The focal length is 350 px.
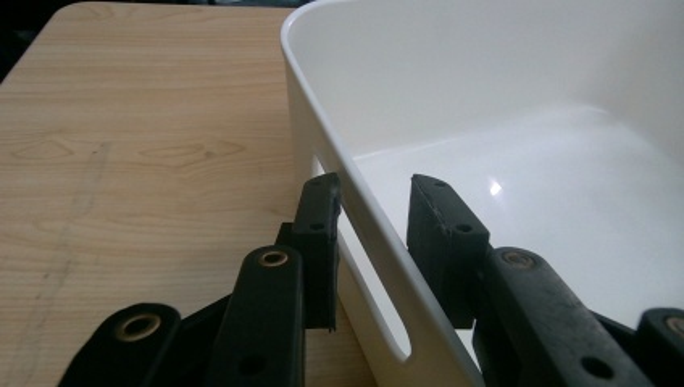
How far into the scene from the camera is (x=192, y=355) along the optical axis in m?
0.06

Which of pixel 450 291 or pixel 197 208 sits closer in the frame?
pixel 450 291

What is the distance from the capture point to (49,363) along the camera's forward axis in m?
0.14

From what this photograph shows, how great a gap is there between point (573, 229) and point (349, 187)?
0.544 ft

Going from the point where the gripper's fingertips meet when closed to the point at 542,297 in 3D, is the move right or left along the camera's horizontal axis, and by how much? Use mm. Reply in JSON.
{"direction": "right", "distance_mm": 25}

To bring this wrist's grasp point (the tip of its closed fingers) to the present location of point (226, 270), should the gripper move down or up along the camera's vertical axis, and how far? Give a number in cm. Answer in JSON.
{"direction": "down", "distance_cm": 3.0}

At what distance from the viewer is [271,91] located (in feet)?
0.86

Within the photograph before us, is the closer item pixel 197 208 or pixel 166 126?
pixel 197 208

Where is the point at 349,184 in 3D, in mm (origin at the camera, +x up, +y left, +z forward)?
(3, -2, 99)

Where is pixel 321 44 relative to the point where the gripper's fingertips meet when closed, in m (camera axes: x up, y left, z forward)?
(0.079, 0.019, 0.054)

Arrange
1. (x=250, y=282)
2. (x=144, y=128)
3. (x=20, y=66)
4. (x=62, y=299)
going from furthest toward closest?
1. (x=20, y=66)
2. (x=144, y=128)
3. (x=62, y=299)
4. (x=250, y=282)

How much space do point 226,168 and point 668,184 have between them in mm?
282

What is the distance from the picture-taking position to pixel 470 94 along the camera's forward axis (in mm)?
225

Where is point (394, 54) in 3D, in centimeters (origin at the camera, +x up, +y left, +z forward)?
(7.5, -2.8, 18.6)

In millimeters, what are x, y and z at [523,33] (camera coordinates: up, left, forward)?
(97, -110, 210)

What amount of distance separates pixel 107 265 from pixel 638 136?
13.67 inches

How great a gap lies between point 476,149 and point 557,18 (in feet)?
0.30

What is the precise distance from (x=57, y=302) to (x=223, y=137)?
0.12 metres

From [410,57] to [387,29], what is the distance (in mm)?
23

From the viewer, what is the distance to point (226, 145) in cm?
22.3

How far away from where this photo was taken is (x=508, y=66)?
0.731ft

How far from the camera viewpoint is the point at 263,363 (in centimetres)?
5.0

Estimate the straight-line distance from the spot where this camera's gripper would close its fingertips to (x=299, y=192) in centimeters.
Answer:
8.6

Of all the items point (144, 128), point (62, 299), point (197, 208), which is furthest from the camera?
point (144, 128)

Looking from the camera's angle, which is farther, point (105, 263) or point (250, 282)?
point (105, 263)

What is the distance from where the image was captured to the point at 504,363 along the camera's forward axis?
6.2 centimetres

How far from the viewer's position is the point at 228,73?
272mm
